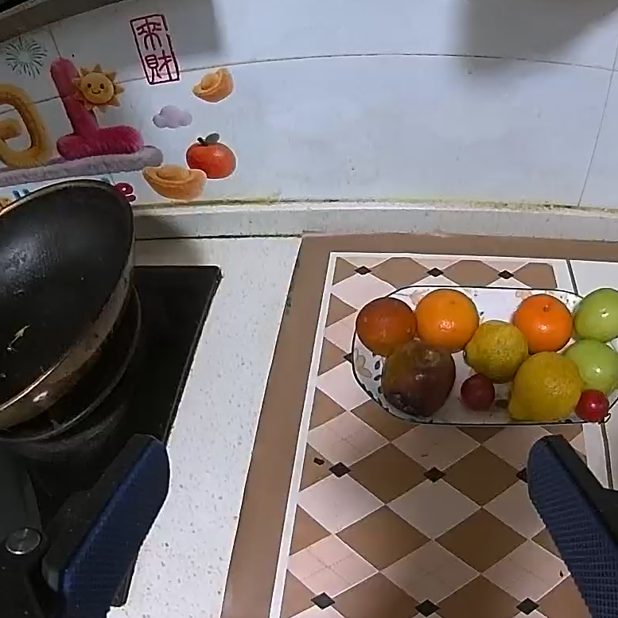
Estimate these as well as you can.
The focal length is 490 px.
> Find the depth of the dark brown fruit.
a. 16 inches
b. 9 inches
a.
> Can the hand, opened 4.7 inches, get around the dark brown fruit?
a. Yes
b. No
a.
> Camera distance of the white oval plate?
a. 27 inches
b. 18 inches
b.
> At what distance from the camera does the black wok appear?
a. 19 inches
b. 5 inches
c. 12 inches
d. 8 inches
a.
